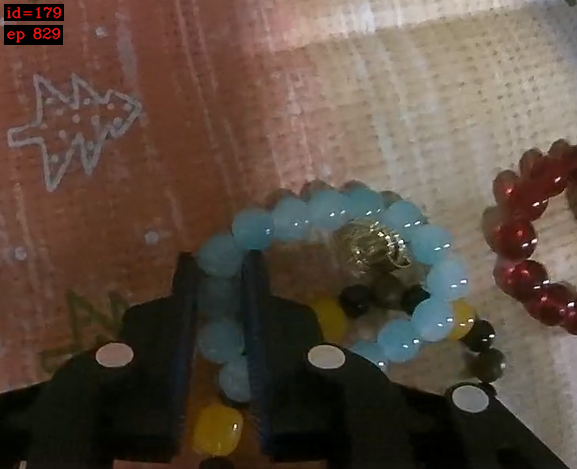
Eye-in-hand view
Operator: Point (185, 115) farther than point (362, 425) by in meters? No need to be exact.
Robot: approximately 0.06 metres
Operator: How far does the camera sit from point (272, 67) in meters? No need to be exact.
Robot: approximately 0.13 metres
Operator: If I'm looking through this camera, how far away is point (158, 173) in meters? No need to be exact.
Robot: approximately 0.13 metres
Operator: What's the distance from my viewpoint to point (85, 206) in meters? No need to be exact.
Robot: approximately 0.12 metres
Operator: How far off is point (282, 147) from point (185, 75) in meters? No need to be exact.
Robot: approximately 0.04 metres
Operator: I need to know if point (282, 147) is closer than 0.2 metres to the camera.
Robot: yes
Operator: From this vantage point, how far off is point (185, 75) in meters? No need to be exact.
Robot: approximately 0.13 metres
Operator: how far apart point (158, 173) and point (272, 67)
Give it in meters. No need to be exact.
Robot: approximately 0.05 metres
